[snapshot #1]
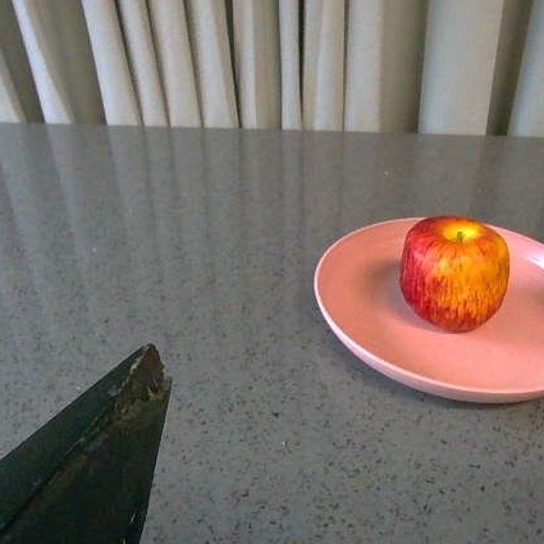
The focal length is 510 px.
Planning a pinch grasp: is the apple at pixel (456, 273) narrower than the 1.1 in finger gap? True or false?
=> false
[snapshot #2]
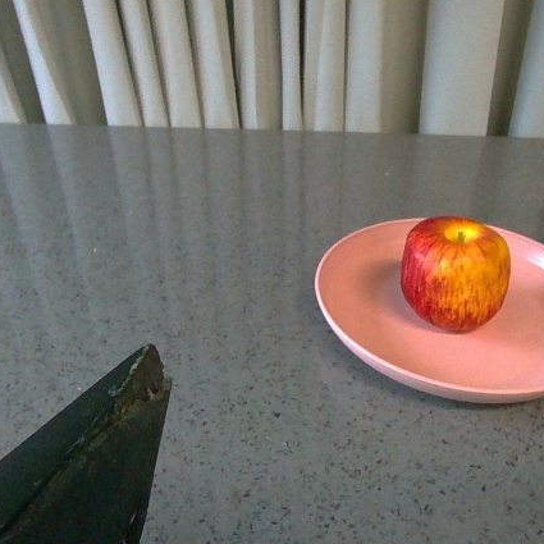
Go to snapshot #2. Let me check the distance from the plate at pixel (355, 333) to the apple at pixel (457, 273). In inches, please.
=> Approximately 2.9 in.
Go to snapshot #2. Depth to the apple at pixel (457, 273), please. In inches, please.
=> 12.0 in from the camera.
